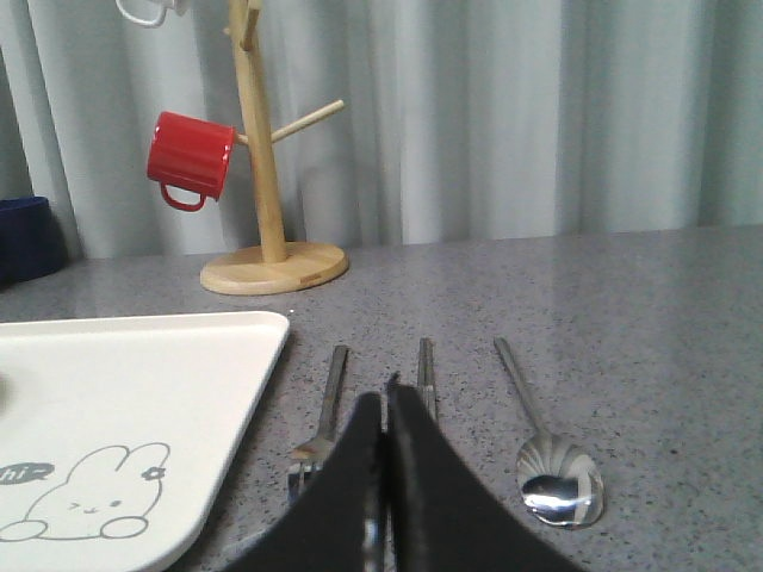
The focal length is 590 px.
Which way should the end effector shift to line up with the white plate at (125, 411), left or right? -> Left
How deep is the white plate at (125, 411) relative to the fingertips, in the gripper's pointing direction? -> Around 20.6 cm
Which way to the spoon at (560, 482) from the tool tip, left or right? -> Right
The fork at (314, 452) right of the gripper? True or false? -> False
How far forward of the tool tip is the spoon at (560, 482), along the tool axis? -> Around 11.4 cm
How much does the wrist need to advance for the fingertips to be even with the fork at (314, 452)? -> Around 13.3 cm
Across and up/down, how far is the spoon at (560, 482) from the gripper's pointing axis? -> 7.7 cm right / 10.7 cm down
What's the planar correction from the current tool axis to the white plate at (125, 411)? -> 15.7 cm left / 13.3 cm down
